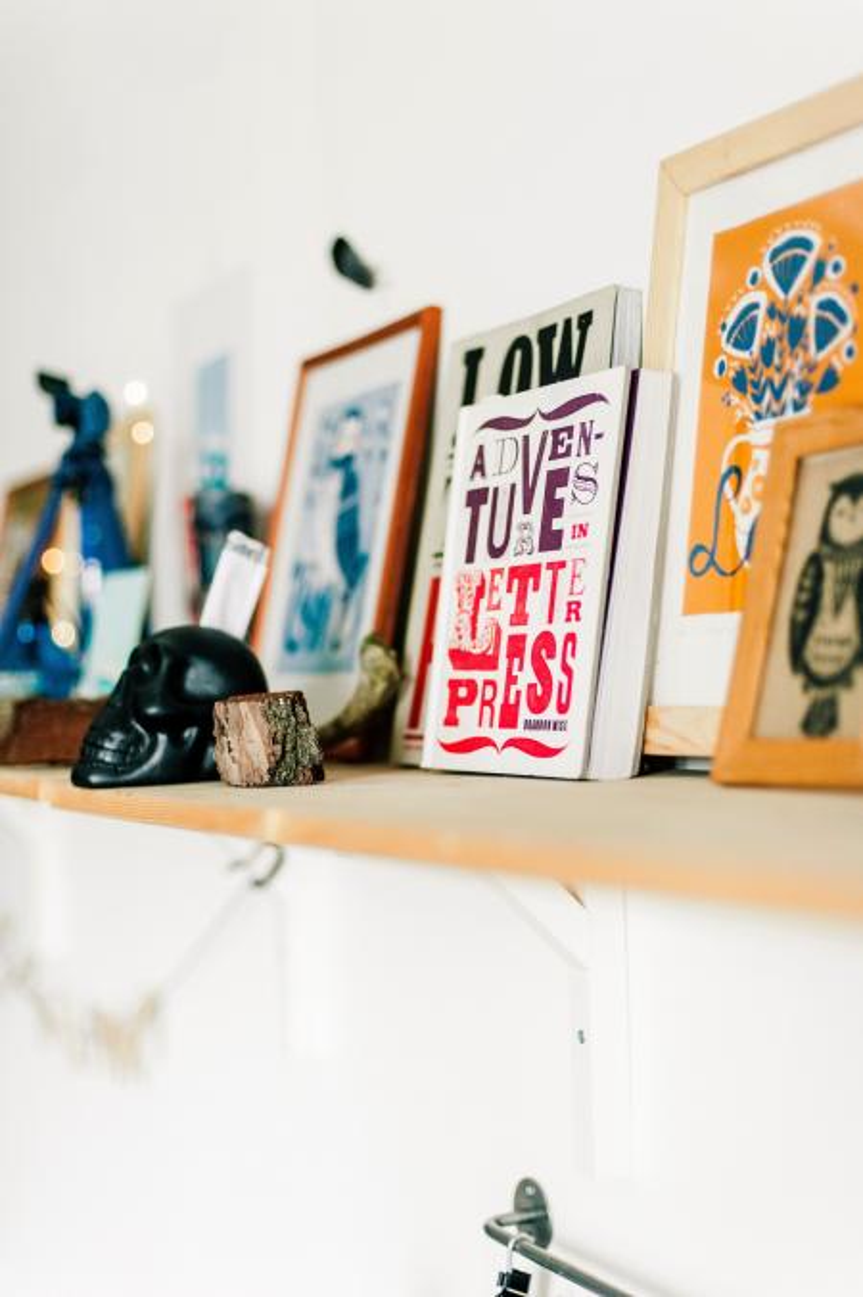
Is the black skull figurine located at (165,710) farther from the camera than the framed art print located at (346,507), or is it the other way around?
(a) the black skull figurine (b) the framed art print
Answer: (b) the framed art print
Would you mind estimating how wide the wooden block located at (267,741) is?
(a) 12.0 centimeters (b) 6.3 centimeters (c) 22.8 centimeters
Answer: (b) 6.3 centimeters
Estimate depth: the wooden block located at (267,741).
(a) 355.3 centimeters (b) 108.8 centimeters (c) 196.6 centimeters
Answer: (b) 108.8 centimeters
